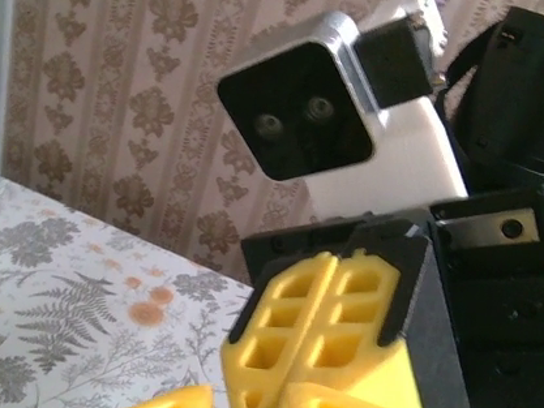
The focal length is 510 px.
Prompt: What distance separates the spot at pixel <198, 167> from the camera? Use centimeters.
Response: 71.5 centimeters

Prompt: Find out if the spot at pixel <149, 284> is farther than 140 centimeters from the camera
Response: nope

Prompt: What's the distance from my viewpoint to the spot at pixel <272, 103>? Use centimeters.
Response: 15.3 centimeters

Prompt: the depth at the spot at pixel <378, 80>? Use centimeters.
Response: 14.9 centimeters

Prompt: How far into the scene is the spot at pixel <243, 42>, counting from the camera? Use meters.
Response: 0.637 meters

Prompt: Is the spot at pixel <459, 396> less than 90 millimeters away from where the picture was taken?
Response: nope

